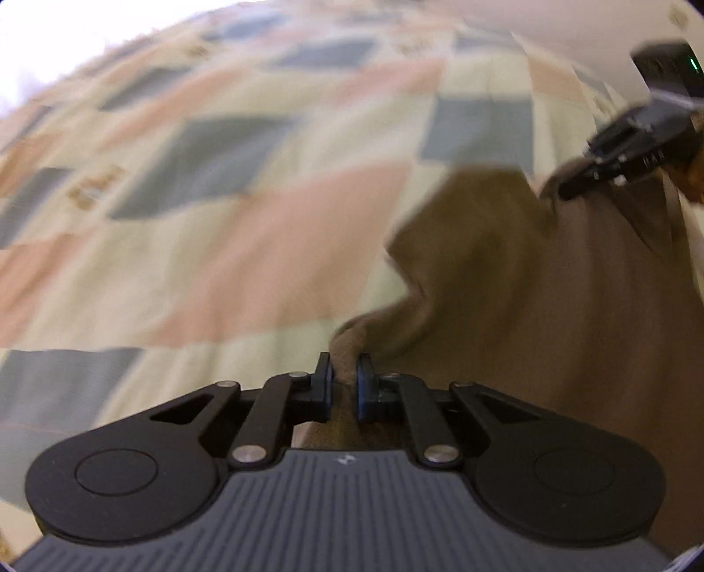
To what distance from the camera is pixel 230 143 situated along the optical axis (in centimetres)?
26.8

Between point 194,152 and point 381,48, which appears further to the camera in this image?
point 381,48

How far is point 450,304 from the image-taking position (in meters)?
0.163

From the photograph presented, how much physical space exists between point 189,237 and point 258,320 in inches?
3.45

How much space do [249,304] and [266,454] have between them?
13.2 cm

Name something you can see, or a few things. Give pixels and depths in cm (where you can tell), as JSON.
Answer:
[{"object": "patchwork bedspread", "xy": [198, 198], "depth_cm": 23.3}, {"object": "brown garment", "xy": [528, 286], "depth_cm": 17.7}, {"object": "pale wall", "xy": [593, 26]}]

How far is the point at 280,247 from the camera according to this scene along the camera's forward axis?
0.203 m

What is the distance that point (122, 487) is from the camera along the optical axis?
43 mm

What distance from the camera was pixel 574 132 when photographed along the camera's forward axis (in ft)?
0.987

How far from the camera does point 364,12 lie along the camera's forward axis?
56.3 centimetres

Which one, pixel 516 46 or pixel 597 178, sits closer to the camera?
pixel 597 178

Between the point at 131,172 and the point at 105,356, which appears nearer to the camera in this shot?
the point at 105,356

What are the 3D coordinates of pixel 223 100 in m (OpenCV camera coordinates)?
(-0.135, -0.200, 0.305)

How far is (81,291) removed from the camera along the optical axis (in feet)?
0.603

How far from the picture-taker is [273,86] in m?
0.330

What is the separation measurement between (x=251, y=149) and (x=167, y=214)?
0.304 feet

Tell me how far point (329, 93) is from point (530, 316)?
0.303 metres

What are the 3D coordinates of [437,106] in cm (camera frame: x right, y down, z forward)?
(9.4, -18.3, 29.9)
